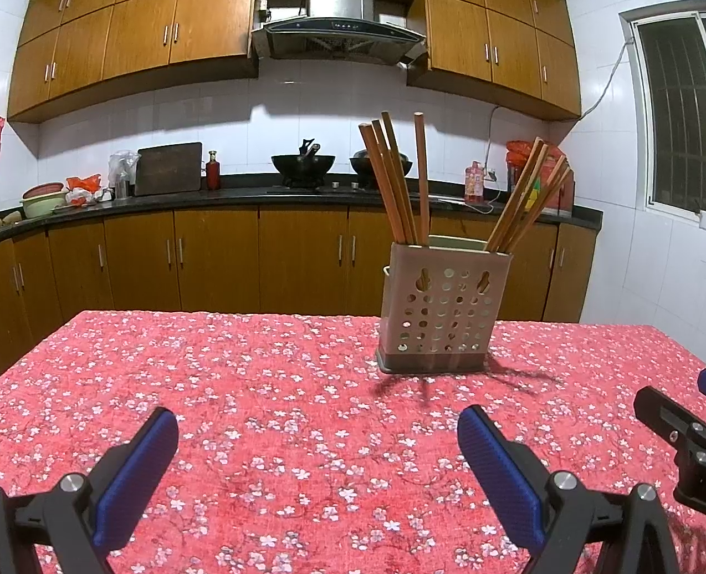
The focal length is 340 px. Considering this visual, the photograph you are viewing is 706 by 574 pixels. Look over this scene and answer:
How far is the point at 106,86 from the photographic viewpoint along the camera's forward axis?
127.3 cm

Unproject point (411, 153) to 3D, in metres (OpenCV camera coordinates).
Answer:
(0.364, -0.807, 1.941)

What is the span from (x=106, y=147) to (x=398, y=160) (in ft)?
7.169

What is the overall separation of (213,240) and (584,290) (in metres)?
2.092

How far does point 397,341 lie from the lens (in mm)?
358

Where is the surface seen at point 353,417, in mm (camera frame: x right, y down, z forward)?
(2, 116, 289)

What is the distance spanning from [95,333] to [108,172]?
1.882 metres

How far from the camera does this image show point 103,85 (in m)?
1.238

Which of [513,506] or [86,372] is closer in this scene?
[513,506]

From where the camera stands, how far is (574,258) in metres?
1.688

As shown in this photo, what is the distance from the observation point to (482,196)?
1997mm

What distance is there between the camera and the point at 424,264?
12.84 inches

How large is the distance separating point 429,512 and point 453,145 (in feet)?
7.031

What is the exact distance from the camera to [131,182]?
1.645 meters

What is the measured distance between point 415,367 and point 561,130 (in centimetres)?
238.7

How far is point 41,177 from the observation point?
1.518m

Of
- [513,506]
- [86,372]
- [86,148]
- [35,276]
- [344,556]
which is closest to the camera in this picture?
[513,506]

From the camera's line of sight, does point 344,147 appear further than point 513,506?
Yes

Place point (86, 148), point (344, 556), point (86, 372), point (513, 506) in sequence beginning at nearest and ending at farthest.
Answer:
point (513, 506)
point (344, 556)
point (86, 372)
point (86, 148)

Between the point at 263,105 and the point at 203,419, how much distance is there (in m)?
1.914

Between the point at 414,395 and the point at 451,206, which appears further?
the point at 451,206

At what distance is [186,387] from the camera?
303 mm

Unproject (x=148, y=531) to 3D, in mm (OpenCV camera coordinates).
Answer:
(-125, 151, 143)
